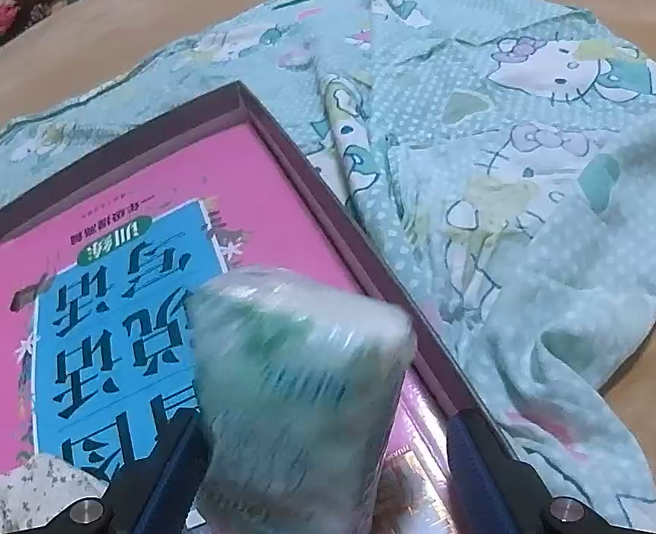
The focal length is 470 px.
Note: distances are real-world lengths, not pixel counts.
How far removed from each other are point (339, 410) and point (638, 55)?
321 millimetres

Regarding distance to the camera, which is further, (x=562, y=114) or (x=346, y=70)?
(x=346, y=70)

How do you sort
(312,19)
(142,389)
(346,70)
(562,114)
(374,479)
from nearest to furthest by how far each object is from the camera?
(374,479), (142,389), (562,114), (346,70), (312,19)

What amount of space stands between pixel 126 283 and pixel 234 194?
7.5 centimetres

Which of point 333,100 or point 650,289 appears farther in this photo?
point 333,100

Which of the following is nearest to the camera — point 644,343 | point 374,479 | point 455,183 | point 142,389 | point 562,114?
point 374,479

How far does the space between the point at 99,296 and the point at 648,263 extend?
25.4 cm

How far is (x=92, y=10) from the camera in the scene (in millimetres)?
970

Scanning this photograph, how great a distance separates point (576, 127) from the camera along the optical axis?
0.720 feet

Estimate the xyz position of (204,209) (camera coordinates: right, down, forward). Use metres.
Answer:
(-0.067, -0.031, 0.247)

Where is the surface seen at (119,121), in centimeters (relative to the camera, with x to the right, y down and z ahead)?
(-18.8, -13.3, 38.2)

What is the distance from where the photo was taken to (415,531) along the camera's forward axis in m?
0.121

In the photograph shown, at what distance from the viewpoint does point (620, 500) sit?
10.5 cm

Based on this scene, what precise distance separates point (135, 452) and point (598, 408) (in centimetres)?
16.5

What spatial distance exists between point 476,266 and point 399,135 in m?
0.104

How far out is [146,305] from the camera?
210 millimetres

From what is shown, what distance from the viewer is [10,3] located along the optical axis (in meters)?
1.338

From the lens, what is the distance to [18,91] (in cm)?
62.8

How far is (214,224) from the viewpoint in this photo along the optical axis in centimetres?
23.7

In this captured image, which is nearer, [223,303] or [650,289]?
[223,303]

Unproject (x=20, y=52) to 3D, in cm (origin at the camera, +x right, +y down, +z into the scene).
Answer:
(-80.5, -57.5, 94.9)

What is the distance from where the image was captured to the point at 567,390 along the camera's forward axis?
129mm

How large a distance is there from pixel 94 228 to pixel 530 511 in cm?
27.2
